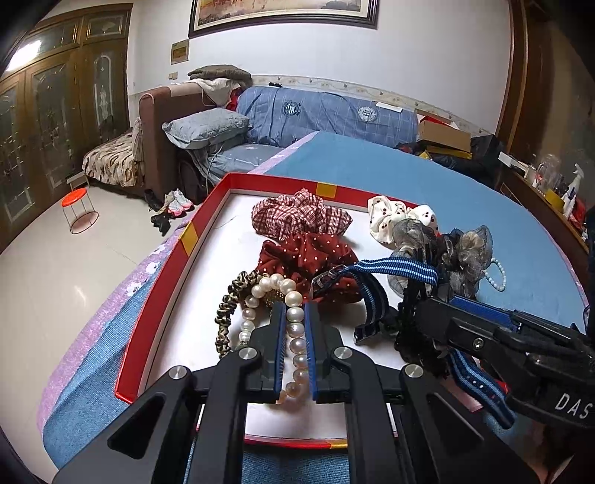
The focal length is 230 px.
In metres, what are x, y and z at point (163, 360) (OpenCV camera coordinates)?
(-0.089, 0.076, 0.122)

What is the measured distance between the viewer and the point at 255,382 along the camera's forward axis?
69 mm

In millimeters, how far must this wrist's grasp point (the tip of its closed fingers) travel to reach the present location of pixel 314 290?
24

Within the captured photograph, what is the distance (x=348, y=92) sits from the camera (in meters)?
1.510

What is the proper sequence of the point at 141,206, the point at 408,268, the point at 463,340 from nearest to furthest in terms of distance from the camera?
the point at 463,340 < the point at 408,268 < the point at 141,206

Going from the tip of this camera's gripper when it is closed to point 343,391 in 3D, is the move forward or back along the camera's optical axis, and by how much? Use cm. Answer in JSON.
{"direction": "back", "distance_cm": 6.6}

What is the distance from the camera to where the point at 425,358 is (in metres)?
0.132

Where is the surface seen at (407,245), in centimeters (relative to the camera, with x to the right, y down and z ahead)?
(10.2, -0.3, 19.2)

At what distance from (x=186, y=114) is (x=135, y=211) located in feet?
2.949

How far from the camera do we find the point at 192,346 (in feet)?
0.443

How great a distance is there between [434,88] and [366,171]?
5.420ft

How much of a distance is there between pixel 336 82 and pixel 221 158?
1132 millimetres

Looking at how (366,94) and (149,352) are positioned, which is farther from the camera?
(366,94)

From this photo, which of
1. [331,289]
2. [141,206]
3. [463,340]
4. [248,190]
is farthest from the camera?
[141,206]

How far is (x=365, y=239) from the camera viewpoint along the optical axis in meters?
0.240

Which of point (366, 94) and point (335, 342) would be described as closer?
point (335, 342)

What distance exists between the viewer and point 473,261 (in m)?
0.145

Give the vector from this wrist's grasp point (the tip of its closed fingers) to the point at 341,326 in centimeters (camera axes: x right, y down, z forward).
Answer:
(3.5, 2.3, 3.0)

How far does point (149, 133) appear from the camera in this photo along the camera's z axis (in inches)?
47.09

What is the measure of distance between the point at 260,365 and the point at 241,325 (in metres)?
0.072

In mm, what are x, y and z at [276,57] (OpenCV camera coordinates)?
(-173, -1693, 1496)

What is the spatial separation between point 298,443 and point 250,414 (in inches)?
1.51

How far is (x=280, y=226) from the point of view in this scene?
0.632ft

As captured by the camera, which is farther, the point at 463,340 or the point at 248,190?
the point at 248,190

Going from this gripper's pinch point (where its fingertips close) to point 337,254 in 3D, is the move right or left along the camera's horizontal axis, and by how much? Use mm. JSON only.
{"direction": "right", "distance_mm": 32}

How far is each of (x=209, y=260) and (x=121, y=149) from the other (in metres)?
2.425

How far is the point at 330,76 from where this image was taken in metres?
1.482
